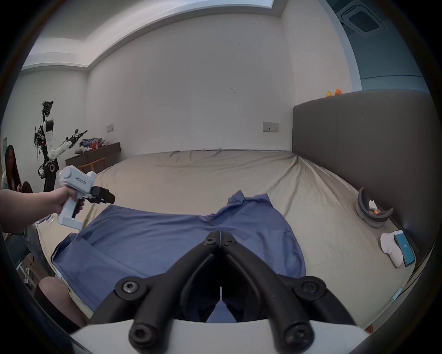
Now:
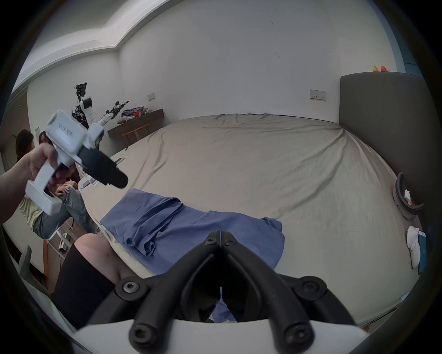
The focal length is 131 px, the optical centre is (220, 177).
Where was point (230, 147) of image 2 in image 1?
[181, 189]
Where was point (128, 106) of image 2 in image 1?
[87, 136]
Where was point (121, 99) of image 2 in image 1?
[81, 127]
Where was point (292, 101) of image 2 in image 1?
[245, 135]
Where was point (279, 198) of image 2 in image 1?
hidden
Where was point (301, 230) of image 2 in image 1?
hidden
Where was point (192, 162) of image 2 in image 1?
[142, 207]
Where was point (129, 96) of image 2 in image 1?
[89, 124]
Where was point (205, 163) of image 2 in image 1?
[155, 208]
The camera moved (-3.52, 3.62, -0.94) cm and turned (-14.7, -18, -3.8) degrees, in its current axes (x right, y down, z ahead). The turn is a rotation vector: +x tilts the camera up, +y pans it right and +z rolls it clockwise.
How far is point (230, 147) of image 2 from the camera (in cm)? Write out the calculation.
Match in image 1: (181, 189)
Lens distortion: small
Without the rotation = (181, 189) rotated by (14.7, 18, 3.8) degrees = (224, 154)
Disparity in y = 154 − 147 = 7 px, too small to triangulate
Estimated depth ≈ 59.0 cm
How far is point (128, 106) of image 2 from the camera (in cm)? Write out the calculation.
Match in image 1: (87, 136)
Lens distortion: too large to triangulate
Estimated depth ≈ 184.9 cm
